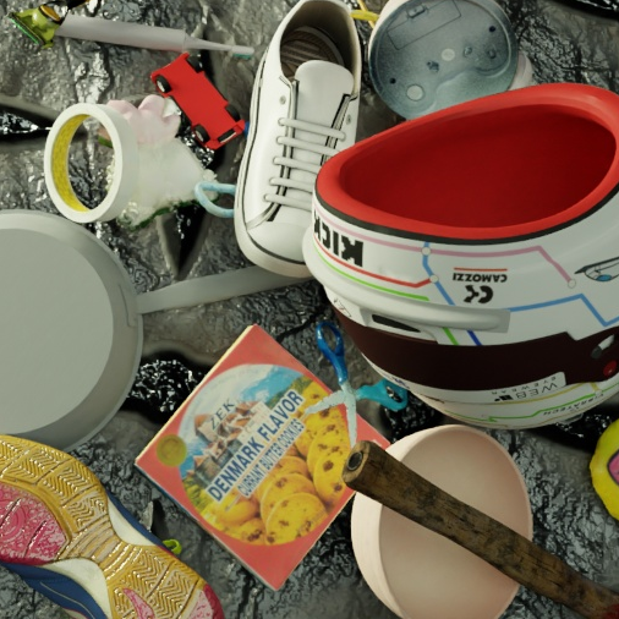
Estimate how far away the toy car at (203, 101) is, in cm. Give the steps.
Opposite edges: (166, 64), (229, 142)
Physical size across the line of sight ≈ 8.3 cm
Size in the image = √((229 − 166)² + (142 − 64)²) = 100 px
Focal length ≈ 1120 px
Distance from the camera = focal length × physical size ÷ size in the image = 1120 × 8.3 ÷ 100 = 93.0 cm
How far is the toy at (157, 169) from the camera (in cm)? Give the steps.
Opposite edges: (149, 94), (149, 220)
Physical size across the line of sight ≈ 10.2 cm
Size in the image = 220 − 94 = 126 px
Distance from the camera = focal length × physical size ÷ size in the image = 1120 × 10.2 ÷ 126 = 90.7 cm
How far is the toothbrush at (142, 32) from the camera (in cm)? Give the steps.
Opposite edges: (61, 24), (254, 53)
Physical size across the line of sight ≈ 16.6 cm
Size in the image = √((254 − 61)² + (53 − 24)²) = 195 px
Distance from the camera = focal length × physical size ÷ size in the image = 1120 × 16.6 ÷ 195 = 95.3 cm
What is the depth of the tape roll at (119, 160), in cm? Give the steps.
Opposite edges: (89, 103), (89, 223)
Physical size across the line of sight ≈ 9.5 cm
Size in the image = 223 − 103 = 120 px
Distance from the camera = focal length × physical size ÷ size in the image = 1120 × 9.5 ÷ 120 = 88.7 cm
